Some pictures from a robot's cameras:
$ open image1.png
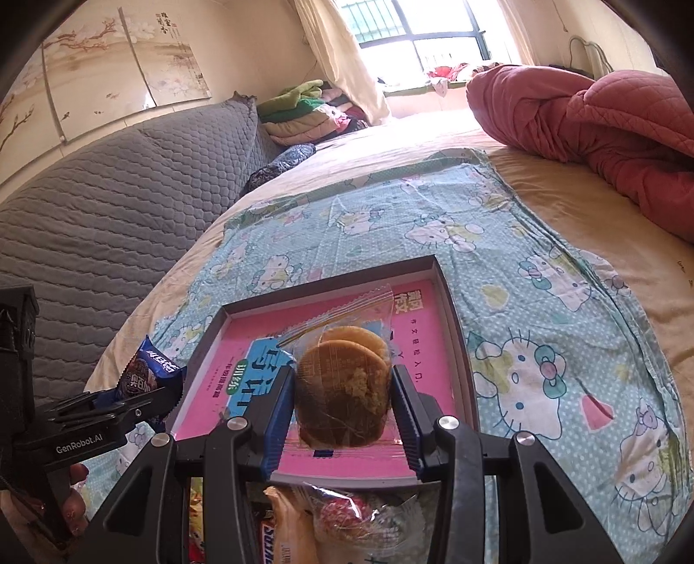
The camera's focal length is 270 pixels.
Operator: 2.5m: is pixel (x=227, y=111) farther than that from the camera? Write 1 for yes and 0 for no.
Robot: 0
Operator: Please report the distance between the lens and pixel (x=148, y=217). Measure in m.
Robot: 0.657
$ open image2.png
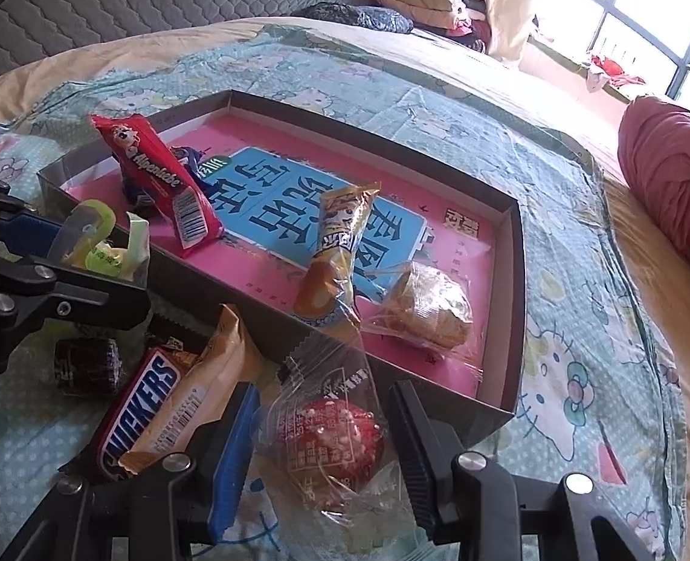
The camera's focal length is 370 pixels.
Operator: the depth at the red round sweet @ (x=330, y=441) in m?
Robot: 0.088
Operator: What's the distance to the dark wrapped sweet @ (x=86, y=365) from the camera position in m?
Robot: 0.122
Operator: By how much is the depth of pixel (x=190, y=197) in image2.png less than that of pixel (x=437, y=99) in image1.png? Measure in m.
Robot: 1.747
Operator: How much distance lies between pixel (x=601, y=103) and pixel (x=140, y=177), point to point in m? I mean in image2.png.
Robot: 2.988
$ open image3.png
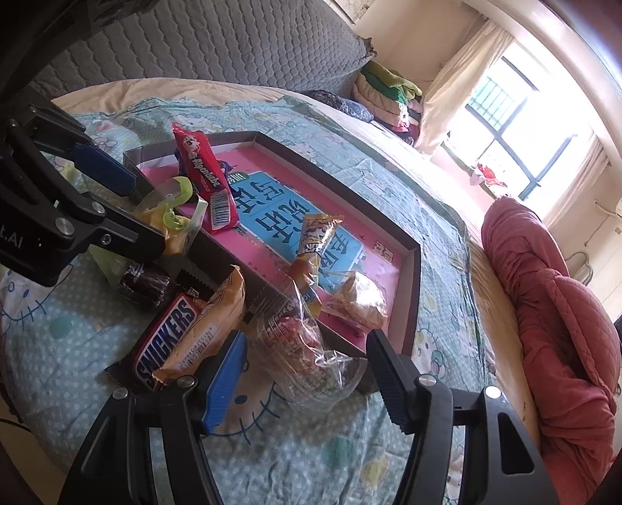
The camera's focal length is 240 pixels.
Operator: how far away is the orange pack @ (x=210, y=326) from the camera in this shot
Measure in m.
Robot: 0.110
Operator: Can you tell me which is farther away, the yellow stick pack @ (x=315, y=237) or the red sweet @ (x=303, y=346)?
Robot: yellow stick pack
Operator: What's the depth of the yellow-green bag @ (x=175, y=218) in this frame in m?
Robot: 0.117
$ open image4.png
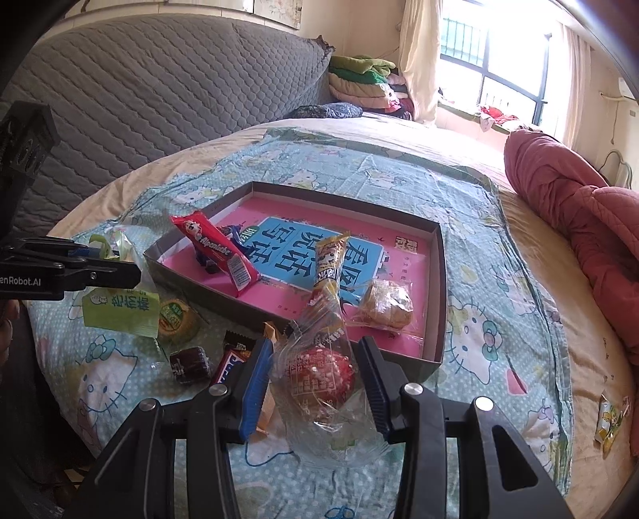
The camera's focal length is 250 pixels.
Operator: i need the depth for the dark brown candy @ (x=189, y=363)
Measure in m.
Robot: 0.156
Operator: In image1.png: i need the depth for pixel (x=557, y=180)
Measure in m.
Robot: 0.360
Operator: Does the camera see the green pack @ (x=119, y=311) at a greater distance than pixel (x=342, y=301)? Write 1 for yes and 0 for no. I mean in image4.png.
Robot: 0
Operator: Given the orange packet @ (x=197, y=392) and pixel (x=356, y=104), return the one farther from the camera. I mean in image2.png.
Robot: pixel (x=356, y=104)
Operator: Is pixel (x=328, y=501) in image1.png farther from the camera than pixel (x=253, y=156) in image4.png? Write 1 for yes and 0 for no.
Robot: 0
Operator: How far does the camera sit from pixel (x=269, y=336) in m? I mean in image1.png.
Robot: 0.313
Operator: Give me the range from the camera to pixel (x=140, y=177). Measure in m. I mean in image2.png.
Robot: 0.178
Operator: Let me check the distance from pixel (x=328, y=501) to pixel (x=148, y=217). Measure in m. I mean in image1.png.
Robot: 0.912
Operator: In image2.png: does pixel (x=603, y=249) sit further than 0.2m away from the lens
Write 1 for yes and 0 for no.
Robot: 1
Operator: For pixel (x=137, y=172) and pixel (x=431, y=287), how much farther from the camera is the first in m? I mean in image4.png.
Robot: 0.219
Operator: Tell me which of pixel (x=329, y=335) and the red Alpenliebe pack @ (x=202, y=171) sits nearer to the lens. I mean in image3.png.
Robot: pixel (x=329, y=335)
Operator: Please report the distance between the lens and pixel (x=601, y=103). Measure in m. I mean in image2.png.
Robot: 2.010
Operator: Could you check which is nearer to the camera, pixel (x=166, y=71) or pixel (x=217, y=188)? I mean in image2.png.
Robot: pixel (x=217, y=188)
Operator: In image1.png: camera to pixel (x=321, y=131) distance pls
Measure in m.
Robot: 1.496
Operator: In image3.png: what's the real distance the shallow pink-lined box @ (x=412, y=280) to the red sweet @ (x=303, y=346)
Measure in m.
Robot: 0.187
